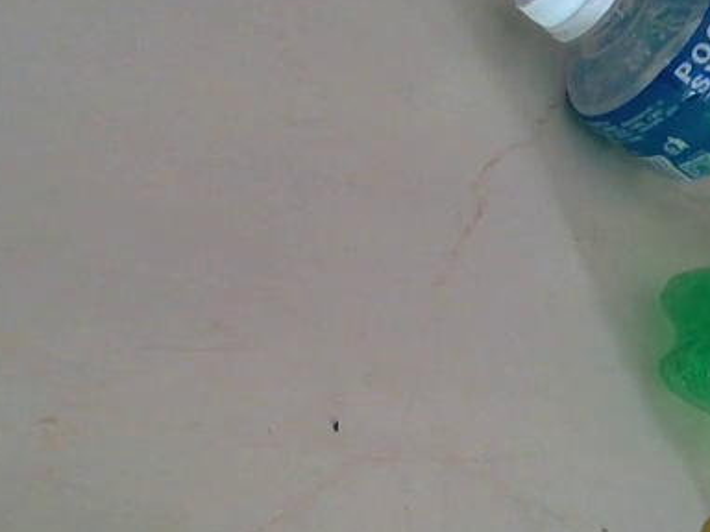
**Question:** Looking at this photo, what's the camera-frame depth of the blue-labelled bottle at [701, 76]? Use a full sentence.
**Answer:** The blue-labelled bottle at [701, 76] has a depth from the camera of 22.7 cm.

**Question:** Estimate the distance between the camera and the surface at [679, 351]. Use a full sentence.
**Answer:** The surface at [679, 351] appears at a camera distance of 24.7 cm.

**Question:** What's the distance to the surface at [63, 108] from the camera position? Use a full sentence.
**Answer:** The camera sees the surface at [63, 108] at a depth of 17.3 cm.

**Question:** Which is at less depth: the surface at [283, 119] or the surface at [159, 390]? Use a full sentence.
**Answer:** In the depth comparison of the surface at [283, 119] and the surface at [159, 390], the closer one is the surface at [159, 390].

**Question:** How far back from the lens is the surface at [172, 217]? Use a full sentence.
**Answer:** Looking through the camera, the surface at [172, 217] is about 18.0 cm away.

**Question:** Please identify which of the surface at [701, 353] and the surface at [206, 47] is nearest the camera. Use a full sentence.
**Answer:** In the comparison between the surface at [701, 353] and the surface at [206, 47], the closer to the camera is the surface at [206, 47].

